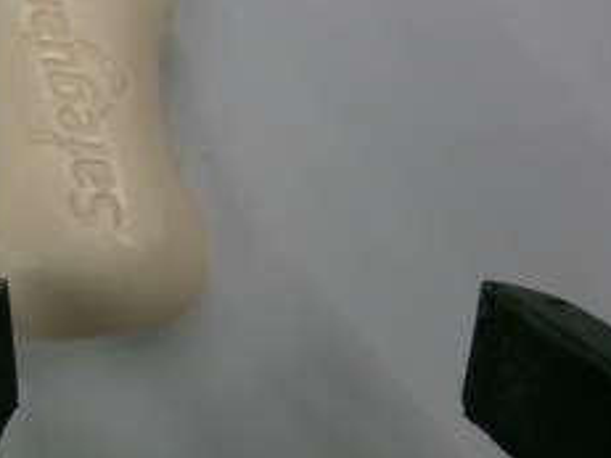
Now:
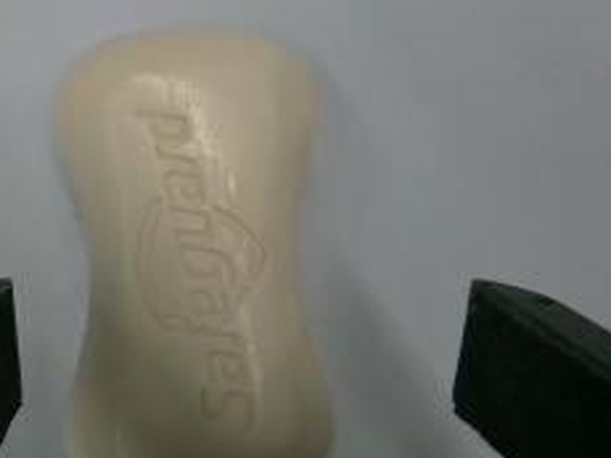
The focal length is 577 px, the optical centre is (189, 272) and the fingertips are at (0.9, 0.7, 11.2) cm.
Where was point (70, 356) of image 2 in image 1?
out of view
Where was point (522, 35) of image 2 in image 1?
out of view
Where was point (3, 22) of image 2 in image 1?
out of view
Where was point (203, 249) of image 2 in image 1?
[68, 74]
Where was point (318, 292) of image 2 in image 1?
[195, 160]
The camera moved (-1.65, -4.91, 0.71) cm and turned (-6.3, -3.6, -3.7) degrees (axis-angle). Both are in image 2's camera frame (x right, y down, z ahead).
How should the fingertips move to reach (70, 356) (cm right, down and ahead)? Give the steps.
Same point in image 1: out of view, so can't triangulate
Depth: about 13.1 cm
Right of the camera = (x - centre x) * depth / focal length = (70 - 189) * 13.1 / 577 = -2.7 cm
Down from the camera = (y - centre y) * depth / focal length = (356 - 272) * 13.1 / 577 = 1.9 cm
Offset = (right, down, depth) - fingertips = (-2.7, 1.9, 13.1) - (0.9, 0.7, 11.2) = (-3.6, 1.2, 1.9) cm
Between the fingers? maybe
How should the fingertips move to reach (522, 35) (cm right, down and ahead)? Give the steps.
Same point in image 1: out of view, so can't triangulate
Depth: about 13.7 cm
Right of the camera = (x - centre x) * depth / focal length = (522 - 189) * 13.7 / 577 = 7.9 cm
Down from the camera = (y - centre y) * depth / focal length = (35 - 272) * 13.7 / 577 = -5.6 cm
Offset = (right, down, depth) - fingertips = (7.9, -5.6, 13.7) - (0.9, 0.7, 11.2) = (7.0, -6.3, 2.5) cm
Between the fingers? no
